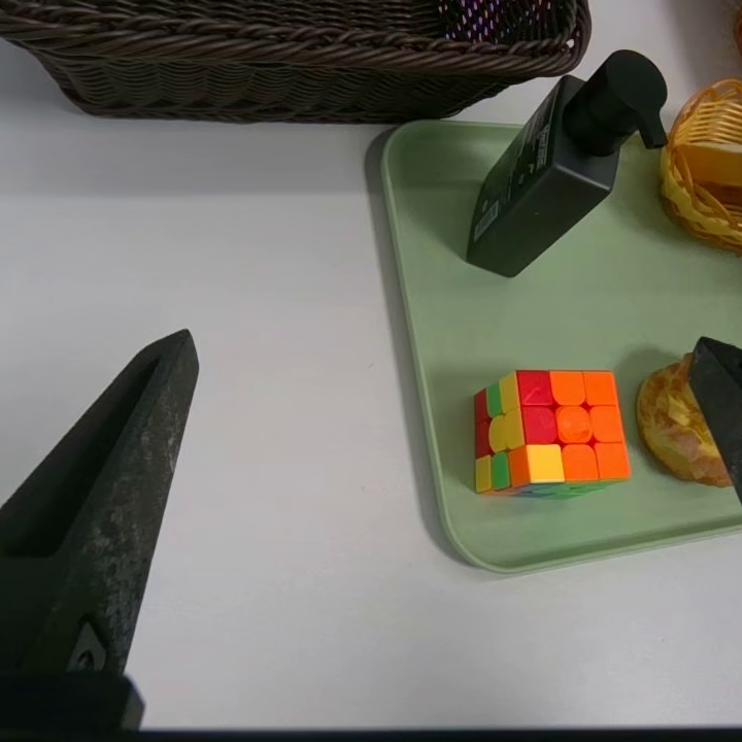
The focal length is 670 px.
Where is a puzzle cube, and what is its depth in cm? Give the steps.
Location: (548, 426)
Edge pixels: (476, 436), (623, 431)
Size in the image = √((623 − 476)² + (436 − 431)²) = 147 px
Physical size ≈ 7.3 cm
Depth = focal length × physical size / size in the image = 670 × 7.3 / 147 = 33.3 cm
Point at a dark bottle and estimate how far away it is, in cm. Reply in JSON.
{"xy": [548, 181], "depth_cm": 31.0}
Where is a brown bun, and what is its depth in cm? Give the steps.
Location: (672, 426)
Edge pixels: (658, 370), (692, 481)
Size in the image = √((692 − 658)² + (481 − 370)²) = 116 px
Physical size ≈ 6.5 cm
Depth = focal length × physical size / size in the image = 670 × 6.5 / 116 = 37.5 cm
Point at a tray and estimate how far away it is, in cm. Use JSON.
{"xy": [631, 290], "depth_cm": 42.3}
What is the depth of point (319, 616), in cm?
31.5
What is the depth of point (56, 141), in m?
0.350
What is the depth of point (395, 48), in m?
0.301
